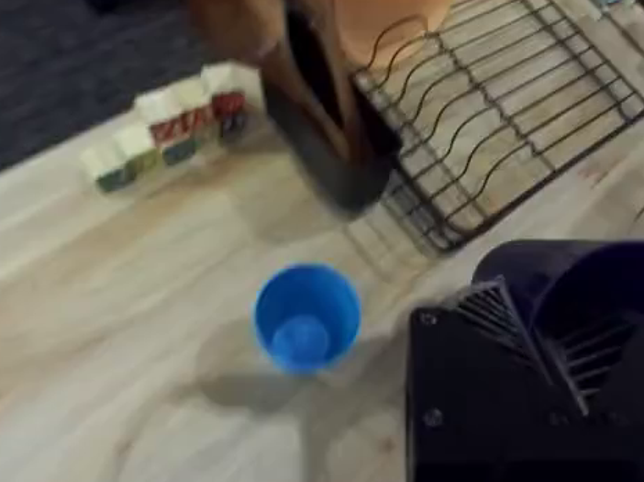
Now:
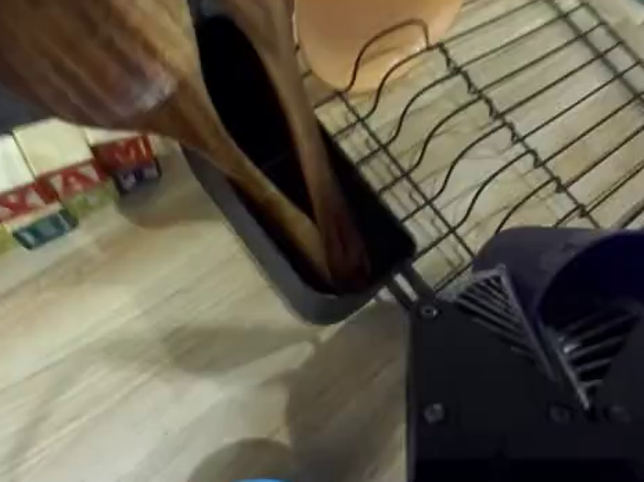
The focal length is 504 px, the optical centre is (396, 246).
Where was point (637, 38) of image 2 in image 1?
[594, 31]
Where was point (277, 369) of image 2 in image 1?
[321, 244]
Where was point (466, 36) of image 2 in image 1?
[456, 28]
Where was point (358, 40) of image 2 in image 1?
[376, 31]
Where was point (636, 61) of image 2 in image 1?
[589, 46]
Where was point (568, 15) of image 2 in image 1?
[538, 12]
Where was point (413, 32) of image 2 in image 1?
[415, 25]
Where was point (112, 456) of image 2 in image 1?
[223, 285]
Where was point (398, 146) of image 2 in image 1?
[403, 102]
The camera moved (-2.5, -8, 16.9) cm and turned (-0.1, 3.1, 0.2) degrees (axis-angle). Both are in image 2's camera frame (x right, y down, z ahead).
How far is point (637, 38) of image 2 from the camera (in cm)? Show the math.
Same point in image 1: (594, 31)
Lens distortion: small
Without the rotation = (594, 31) rotated by (0.1, -3.1, -0.2) degrees = (563, 34)
Disparity in x = 563 - 637 = -74 px
Pixels from centre = 563 - 396 = 167 px
Depth = (focal length · move right - pixels from centre · move ahead) / disparity = (504 · (-2.5) - 167 · 16.9) / (-74) = (-1260 - 2822.3) / (-74) = -4082.3 / (-74) = 55.2 cm
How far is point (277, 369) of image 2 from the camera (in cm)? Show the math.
Same point in image 1: (321, 244)
Lens distortion: small
Without the rotation = (321, 244) rotated by (0.1, -3.1, -0.2) degrees = (293, 243)
Disparity in y = 243 - 369 = -126 px
Pixels from centre = 243 - 246 = -3 px
Depth = (focal length · move down - pixels from centre · move ahead) / disparity = (504 · (-8) - (-3) · 16.9) / (-126) = (-4032 - (-50.7)) / (-126) = -3981.3 / (-126) = 31.6 cm
